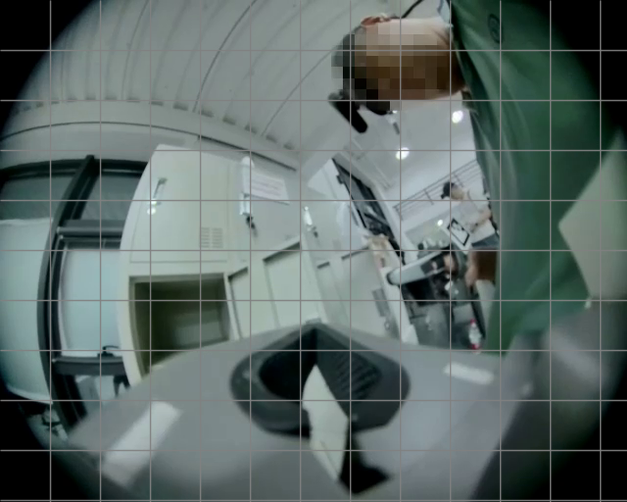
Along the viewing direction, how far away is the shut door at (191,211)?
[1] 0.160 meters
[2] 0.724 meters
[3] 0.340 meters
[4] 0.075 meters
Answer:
[3] 0.340 meters
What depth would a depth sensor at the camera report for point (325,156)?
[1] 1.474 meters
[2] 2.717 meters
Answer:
[1] 1.474 meters
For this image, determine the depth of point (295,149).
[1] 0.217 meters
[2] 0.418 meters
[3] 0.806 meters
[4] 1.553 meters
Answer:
[4] 1.553 meters
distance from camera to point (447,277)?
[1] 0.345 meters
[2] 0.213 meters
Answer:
[2] 0.213 meters
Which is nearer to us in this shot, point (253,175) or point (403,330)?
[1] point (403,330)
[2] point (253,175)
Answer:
[2] point (253,175)
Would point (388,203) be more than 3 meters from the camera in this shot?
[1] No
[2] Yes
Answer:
[2] Yes
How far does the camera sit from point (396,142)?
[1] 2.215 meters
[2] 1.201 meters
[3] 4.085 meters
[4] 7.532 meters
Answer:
[3] 4.085 meters
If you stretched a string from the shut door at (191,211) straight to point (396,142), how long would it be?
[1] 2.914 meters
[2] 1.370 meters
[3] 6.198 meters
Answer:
[3] 6.198 meters
